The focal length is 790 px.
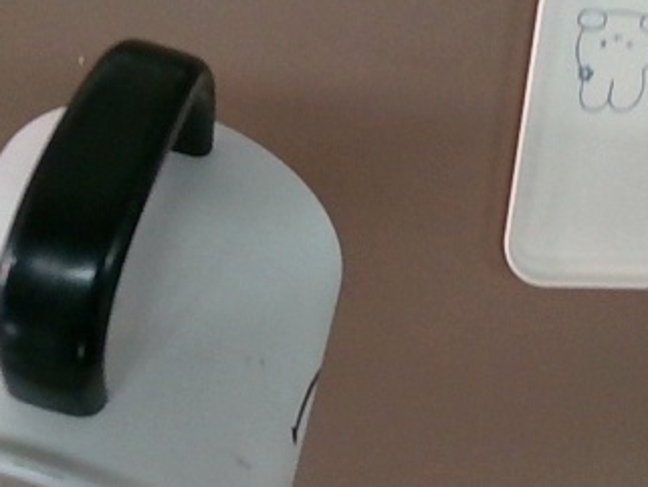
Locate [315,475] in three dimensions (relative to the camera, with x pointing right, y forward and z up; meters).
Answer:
(-0.006, 0.606, -0.182)

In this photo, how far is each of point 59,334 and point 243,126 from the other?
408mm

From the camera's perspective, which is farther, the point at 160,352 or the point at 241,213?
the point at 241,213

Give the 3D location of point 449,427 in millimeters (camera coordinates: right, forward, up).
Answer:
(96, 598, -142)

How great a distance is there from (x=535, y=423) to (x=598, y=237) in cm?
15.7

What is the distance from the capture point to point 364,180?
0.521 m

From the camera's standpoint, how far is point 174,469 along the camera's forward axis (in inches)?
4.87

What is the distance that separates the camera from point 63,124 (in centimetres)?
11.4

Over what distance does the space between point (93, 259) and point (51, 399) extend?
0.086ft

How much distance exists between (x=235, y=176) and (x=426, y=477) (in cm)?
51.1

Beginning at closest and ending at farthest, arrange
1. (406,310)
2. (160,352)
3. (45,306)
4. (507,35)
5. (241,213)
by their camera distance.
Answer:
(45,306) < (160,352) < (241,213) < (507,35) < (406,310)

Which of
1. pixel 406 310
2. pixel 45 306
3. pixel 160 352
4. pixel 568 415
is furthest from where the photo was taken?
pixel 568 415

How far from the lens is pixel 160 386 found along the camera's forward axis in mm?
128

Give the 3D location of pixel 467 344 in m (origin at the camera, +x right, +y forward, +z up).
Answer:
(0.105, 0.573, -0.074)

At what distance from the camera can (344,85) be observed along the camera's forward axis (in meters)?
0.498

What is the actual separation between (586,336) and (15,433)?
1.703ft

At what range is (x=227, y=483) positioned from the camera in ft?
0.420

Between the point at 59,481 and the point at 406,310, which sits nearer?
the point at 59,481

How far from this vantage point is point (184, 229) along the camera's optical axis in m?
0.143

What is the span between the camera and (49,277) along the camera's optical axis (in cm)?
10.3

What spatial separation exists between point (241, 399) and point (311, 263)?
37 millimetres

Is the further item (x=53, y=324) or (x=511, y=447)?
(x=511, y=447)

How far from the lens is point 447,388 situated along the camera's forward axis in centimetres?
58.6
